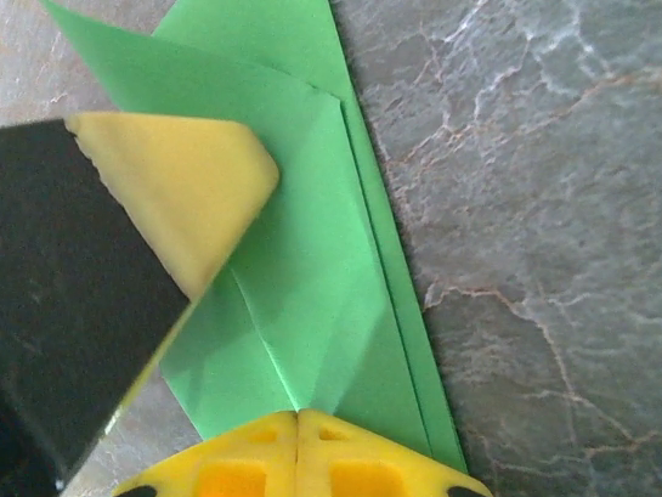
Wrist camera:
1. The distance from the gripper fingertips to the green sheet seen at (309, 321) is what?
1 inch
